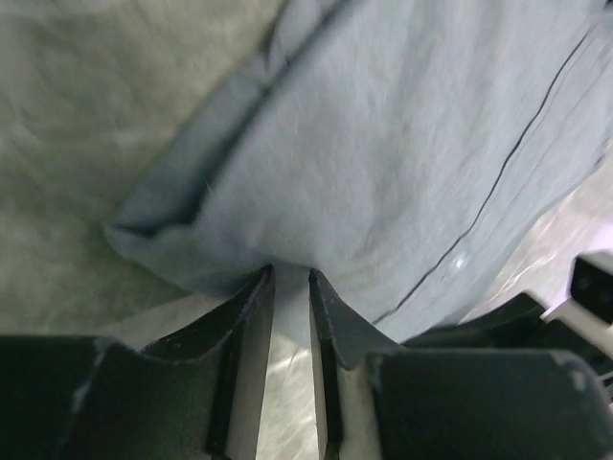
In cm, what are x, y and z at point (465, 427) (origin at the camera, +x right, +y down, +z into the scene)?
(1.3, 1.6, 3.0)

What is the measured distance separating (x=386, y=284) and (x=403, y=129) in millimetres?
84

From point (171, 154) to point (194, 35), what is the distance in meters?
0.032

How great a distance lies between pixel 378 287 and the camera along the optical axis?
201mm

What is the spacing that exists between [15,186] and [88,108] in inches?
0.97

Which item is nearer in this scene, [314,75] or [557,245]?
[314,75]

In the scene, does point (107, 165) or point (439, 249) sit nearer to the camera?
point (107, 165)

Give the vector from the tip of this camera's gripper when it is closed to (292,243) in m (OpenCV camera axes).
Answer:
(0.001, -0.013, 0.005)

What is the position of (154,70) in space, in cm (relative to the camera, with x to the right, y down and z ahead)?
(-3.9, -4.2, 9.6)

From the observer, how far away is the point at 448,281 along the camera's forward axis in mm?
248

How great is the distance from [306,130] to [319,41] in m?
0.029

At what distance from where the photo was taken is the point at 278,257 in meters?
0.153

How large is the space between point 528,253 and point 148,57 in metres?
0.452

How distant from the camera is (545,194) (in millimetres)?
270

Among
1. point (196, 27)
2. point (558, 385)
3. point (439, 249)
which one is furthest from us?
point (439, 249)

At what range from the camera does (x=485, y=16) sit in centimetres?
15.6

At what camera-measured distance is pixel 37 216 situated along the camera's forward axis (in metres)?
0.092

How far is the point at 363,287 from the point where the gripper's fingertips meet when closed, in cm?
5.8

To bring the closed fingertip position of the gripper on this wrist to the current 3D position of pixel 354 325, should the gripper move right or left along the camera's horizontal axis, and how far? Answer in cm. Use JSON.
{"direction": "right", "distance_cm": 1.8}

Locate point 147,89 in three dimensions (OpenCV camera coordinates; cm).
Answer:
(-4.1, -3.7, 9.6)

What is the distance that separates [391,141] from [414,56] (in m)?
0.034

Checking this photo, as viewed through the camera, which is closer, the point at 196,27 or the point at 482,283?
the point at 196,27

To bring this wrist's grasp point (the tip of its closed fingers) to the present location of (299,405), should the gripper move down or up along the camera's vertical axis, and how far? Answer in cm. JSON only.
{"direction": "down", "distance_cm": 8.6}

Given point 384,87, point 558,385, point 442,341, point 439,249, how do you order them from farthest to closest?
point 442,341 → point 439,249 → point 384,87 → point 558,385

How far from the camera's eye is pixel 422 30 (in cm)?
14.0

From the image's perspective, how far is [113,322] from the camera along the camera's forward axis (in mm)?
119

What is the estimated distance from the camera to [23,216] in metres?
0.090
